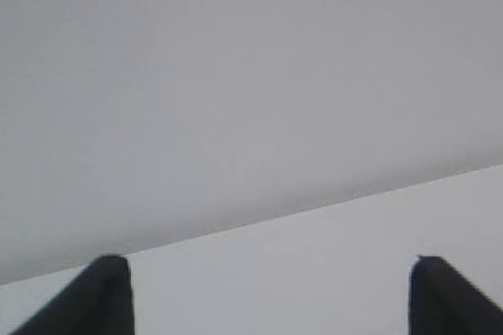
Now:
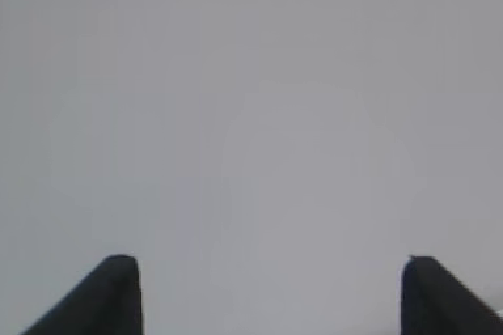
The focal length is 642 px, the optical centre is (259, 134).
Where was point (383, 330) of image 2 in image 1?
[305, 193]
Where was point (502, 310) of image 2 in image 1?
[439, 179]
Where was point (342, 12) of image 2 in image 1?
out of view
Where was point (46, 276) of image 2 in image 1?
out of view
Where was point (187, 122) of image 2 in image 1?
out of view
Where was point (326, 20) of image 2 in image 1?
out of view
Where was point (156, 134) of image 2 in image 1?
out of view
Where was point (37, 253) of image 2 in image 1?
out of view
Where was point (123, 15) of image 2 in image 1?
out of view
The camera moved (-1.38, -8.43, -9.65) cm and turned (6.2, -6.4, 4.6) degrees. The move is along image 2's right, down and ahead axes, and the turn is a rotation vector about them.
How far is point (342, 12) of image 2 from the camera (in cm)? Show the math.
Match in image 1: out of view, so can't triangulate
Estimated depth ~ 48.8 cm
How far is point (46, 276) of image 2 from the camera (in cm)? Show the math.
Match in image 1: out of view, so can't triangulate
Estimated depth ~ 51.1 cm
